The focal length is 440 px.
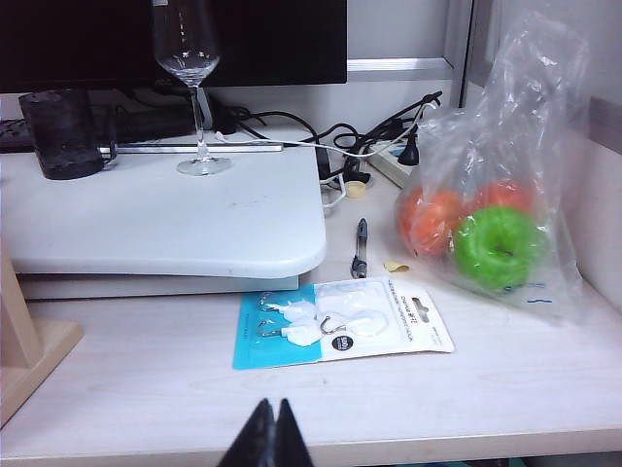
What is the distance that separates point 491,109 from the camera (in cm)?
43.4

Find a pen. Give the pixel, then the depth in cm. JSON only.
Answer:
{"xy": [362, 247], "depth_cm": 50.3}

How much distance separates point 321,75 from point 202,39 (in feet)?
0.730

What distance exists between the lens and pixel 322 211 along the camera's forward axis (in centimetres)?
48.1

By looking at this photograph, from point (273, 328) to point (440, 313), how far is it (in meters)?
0.151

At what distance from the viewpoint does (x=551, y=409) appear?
307mm

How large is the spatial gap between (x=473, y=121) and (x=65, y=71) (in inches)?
23.20

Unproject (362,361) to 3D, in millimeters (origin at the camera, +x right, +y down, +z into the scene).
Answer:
(37, 102, 351)

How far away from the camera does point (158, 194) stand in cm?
52.3

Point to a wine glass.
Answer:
(190, 58)

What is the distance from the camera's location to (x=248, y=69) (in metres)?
0.682

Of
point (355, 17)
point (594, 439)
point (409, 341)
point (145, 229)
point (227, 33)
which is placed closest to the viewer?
point (594, 439)

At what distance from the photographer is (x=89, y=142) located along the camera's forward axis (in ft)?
1.883

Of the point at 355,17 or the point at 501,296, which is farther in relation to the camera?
the point at 355,17

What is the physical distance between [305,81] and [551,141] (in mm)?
407

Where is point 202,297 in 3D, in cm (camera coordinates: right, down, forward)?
(-11.2, 6.4, 43.3)

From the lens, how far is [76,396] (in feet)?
1.072

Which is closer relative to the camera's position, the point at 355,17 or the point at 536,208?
the point at 536,208

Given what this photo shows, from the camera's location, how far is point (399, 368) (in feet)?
1.126

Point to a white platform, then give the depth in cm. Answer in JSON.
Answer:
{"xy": [164, 219], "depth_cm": 46.2}
